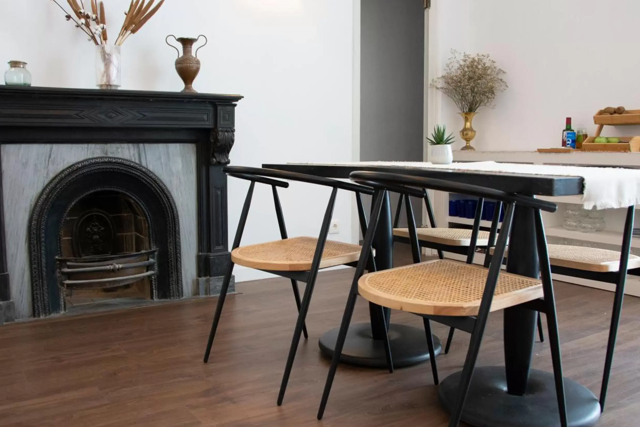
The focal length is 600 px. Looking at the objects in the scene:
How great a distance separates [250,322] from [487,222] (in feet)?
6.72

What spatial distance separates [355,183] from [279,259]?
37cm

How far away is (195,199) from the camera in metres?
3.35

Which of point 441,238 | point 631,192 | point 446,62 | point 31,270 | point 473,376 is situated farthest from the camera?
point 446,62

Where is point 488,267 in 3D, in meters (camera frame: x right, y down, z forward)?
(0.56, 0.18, 2.00)

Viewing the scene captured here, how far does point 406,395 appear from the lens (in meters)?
2.03

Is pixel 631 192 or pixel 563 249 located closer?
pixel 631 192

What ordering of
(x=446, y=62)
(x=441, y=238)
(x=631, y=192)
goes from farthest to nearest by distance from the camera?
1. (x=446, y=62)
2. (x=441, y=238)
3. (x=631, y=192)

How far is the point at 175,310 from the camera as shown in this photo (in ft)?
10.1

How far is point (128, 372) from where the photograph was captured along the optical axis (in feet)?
7.39

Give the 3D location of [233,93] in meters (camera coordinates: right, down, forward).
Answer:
(-0.51, -0.72, 3.60)

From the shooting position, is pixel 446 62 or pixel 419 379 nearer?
pixel 419 379

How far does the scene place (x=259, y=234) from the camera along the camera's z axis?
3.79m

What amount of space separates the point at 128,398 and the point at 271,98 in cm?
221

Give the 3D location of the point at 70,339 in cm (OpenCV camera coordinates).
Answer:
(-108, 55, 264)

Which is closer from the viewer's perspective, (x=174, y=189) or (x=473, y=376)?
(x=473, y=376)

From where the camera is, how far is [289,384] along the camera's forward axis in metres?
2.12

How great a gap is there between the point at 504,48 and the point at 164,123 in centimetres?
267

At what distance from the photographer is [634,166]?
3.39 metres

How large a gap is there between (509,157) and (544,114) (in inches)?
19.9

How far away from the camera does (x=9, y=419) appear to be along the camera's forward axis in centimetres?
188

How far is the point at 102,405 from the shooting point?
6.47ft

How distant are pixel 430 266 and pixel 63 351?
1.57 meters
